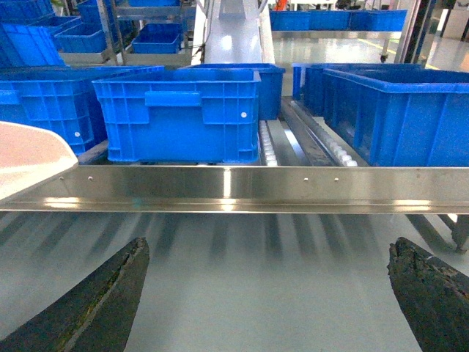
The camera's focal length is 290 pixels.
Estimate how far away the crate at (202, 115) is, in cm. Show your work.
Real size ≈ 29.4 cm
Edge pixels: (104, 115), (257, 116)
Size in the image = √((257 - 104)² + (116 - 115)²) = 153 px
Distance from the camera = focal length × real size / size in the image = 290 × 29.4 / 153 = 55.7 cm
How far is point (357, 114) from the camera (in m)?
0.667
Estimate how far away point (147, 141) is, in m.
0.586
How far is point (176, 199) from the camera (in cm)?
56.7
